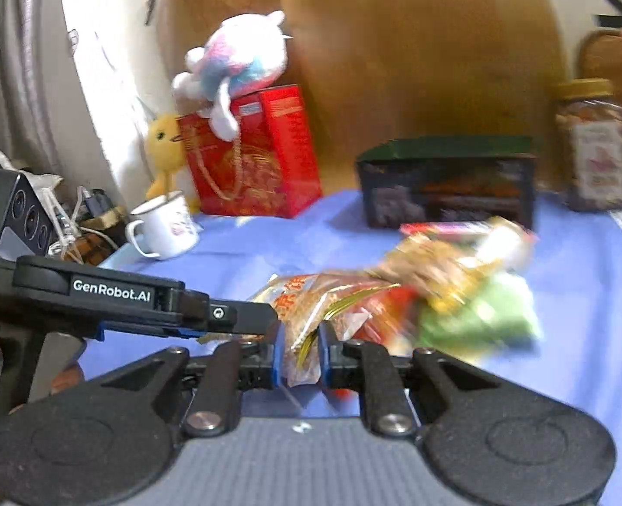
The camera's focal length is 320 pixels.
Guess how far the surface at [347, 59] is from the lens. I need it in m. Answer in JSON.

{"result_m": 0.384}

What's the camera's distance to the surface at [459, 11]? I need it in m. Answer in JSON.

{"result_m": 0.273}

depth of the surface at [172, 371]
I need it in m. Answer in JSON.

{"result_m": 0.075}

